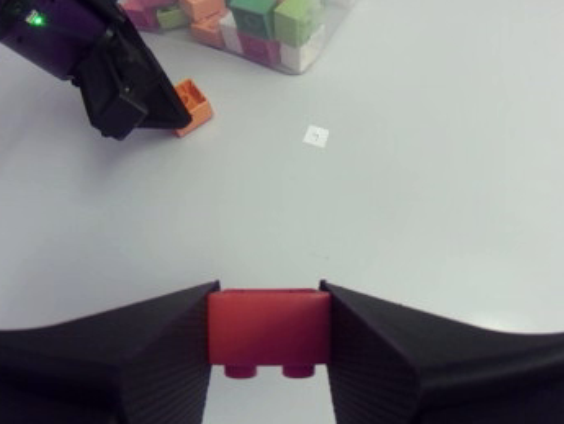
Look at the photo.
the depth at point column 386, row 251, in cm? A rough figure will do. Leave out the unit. 23
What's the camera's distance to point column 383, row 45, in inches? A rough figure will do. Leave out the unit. 12
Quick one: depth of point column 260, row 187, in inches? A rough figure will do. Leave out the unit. 10
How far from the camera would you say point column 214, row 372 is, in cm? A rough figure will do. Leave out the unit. 21
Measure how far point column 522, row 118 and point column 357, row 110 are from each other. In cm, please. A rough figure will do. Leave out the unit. 15
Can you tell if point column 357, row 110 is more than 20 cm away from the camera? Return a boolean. true
